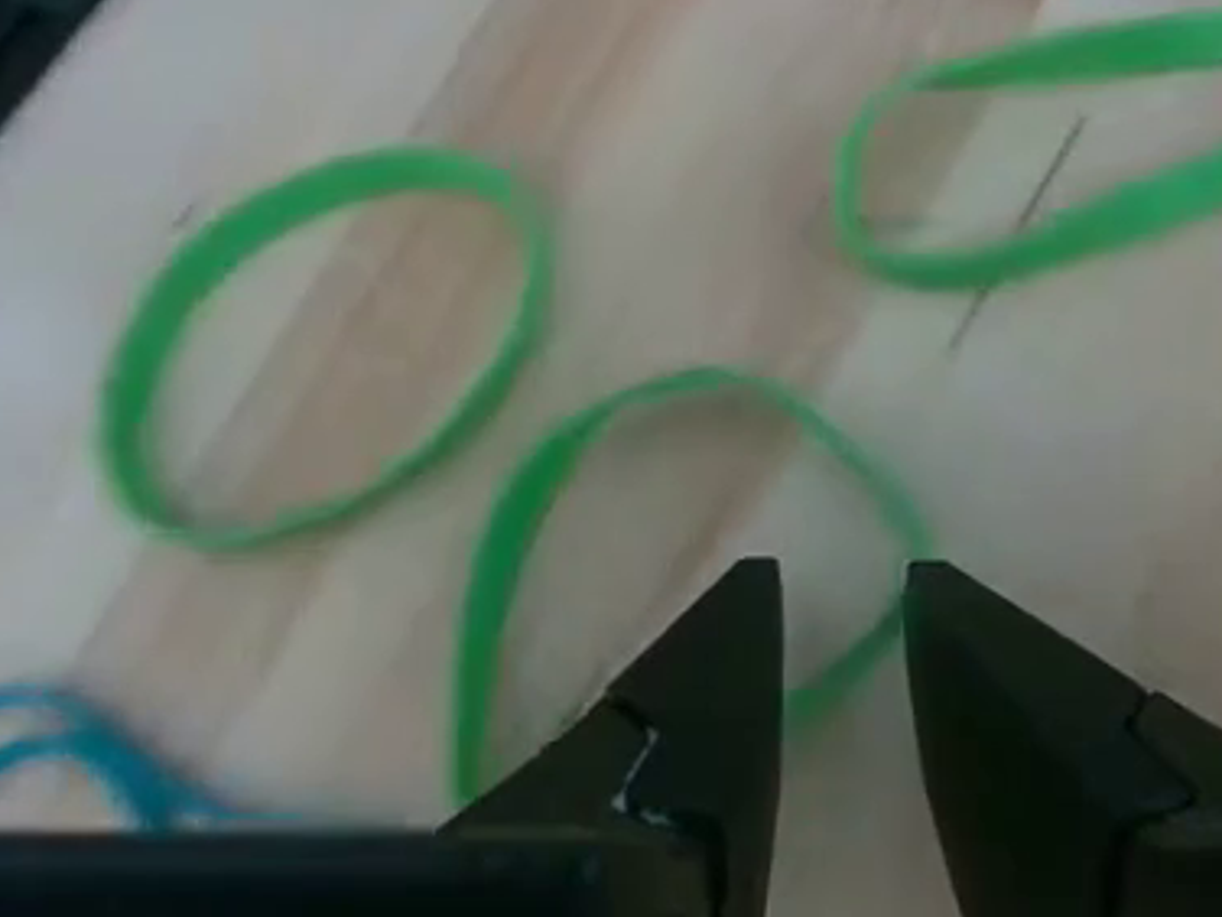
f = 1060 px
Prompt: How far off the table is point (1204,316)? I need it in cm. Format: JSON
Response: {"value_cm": 0.0}

